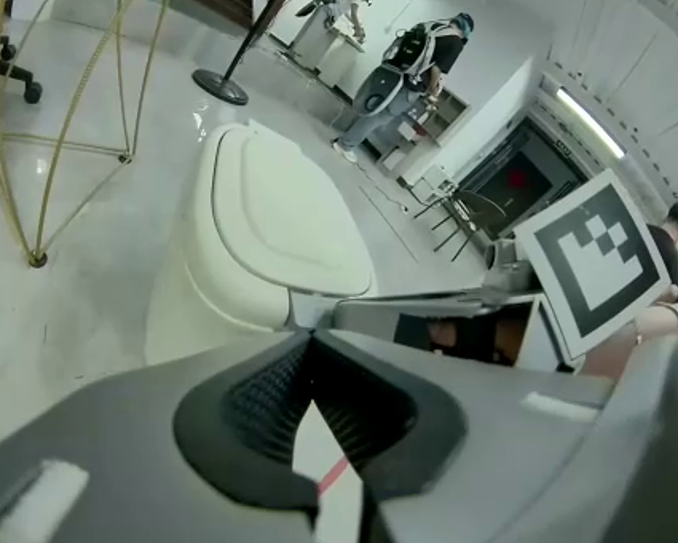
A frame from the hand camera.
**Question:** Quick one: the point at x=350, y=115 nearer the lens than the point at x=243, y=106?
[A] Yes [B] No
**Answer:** B

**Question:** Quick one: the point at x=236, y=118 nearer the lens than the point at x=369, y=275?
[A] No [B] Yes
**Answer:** A

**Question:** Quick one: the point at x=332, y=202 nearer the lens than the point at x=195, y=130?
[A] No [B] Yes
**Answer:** B

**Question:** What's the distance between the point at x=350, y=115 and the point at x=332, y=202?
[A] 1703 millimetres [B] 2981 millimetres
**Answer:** B

